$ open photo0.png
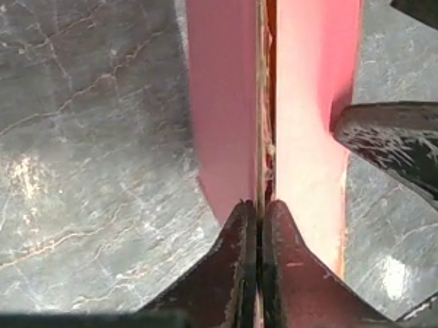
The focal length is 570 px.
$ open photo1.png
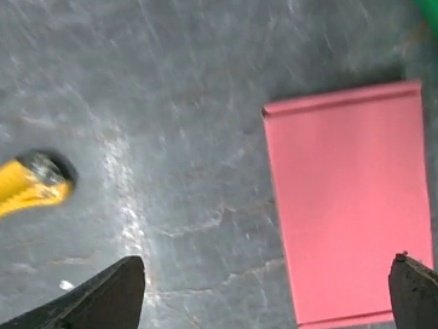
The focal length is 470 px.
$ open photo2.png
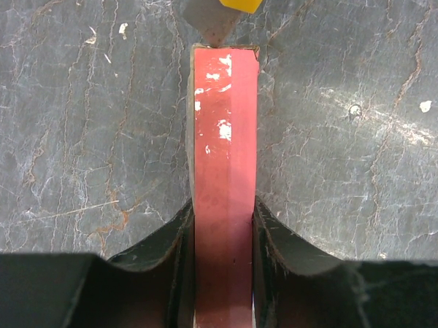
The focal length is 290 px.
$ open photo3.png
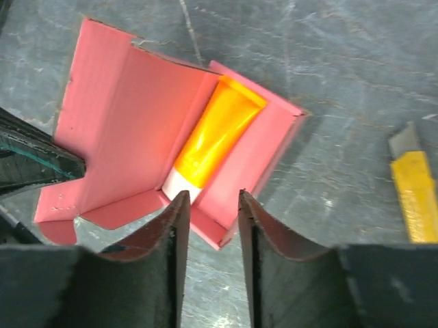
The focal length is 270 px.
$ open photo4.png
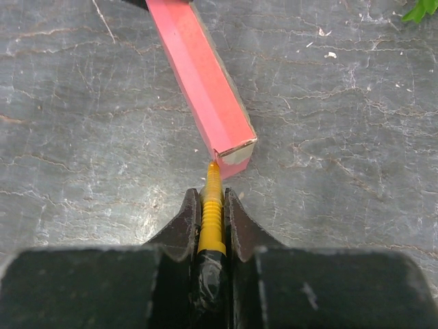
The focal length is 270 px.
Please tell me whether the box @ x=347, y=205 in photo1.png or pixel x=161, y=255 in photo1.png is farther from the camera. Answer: Pixel x=161, y=255 in photo1.png.
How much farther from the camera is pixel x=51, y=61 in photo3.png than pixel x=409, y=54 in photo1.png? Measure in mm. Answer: 45mm.
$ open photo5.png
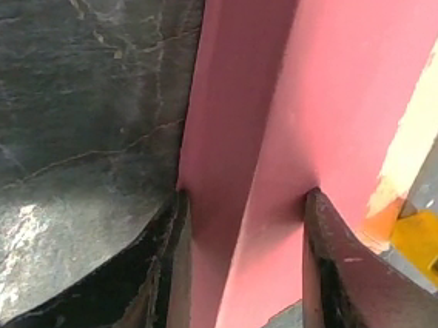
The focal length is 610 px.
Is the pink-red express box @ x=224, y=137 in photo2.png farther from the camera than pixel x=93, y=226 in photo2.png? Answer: No.
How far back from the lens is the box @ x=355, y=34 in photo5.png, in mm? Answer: 111mm.
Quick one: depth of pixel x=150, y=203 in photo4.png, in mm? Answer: 231mm.
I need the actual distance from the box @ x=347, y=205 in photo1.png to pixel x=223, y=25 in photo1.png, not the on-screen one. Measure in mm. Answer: 118mm.
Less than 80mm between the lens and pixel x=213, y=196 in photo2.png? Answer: No.
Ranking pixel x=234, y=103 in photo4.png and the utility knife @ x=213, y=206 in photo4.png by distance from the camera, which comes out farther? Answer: Pixel x=234, y=103 in photo4.png.
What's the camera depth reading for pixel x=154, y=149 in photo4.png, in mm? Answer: 240mm.
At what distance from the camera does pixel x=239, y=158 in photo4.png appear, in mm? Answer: 179mm.
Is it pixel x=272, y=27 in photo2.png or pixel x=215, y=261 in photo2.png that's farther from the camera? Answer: Pixel x=272, y=27 in photo2.png.
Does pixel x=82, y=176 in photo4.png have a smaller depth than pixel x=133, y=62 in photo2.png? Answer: No.
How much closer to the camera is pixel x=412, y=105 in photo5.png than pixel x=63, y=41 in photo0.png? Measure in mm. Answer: 53mm.
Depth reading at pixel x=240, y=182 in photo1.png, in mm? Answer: 277mm.
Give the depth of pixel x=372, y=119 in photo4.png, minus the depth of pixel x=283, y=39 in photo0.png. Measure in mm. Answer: 107mm.
